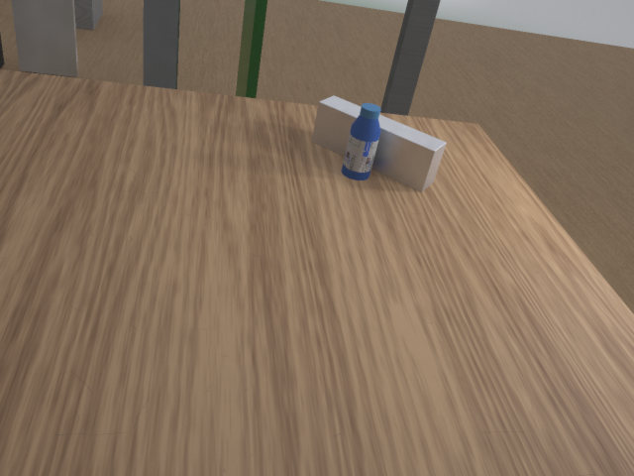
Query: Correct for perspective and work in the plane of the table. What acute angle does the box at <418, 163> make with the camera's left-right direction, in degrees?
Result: Approx. 34°
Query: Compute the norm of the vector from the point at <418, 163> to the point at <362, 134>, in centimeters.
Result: Approx. 10.3 centimeters
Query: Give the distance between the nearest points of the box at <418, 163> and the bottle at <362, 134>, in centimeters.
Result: Approx. 1.1 centimeters
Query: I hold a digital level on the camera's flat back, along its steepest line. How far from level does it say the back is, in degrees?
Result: Approx. 56°
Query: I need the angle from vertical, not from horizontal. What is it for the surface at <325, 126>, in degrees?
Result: Approx. 0°
